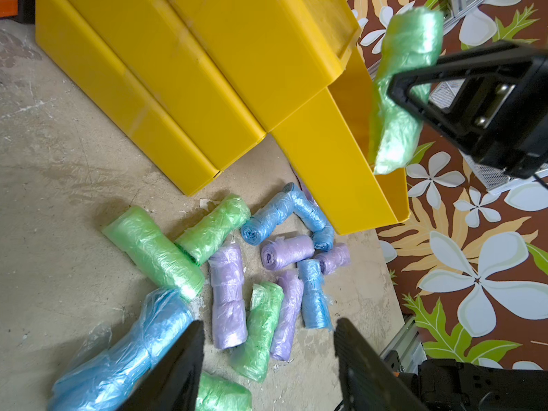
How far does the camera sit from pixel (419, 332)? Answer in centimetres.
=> 69.0cm or so.
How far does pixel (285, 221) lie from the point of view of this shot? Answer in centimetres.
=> Estimated at 42.1cm.
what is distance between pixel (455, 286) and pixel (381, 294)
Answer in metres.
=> It's about 0.222m.
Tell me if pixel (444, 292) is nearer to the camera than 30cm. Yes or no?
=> no
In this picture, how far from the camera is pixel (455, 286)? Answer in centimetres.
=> Approximately 63.2cm.
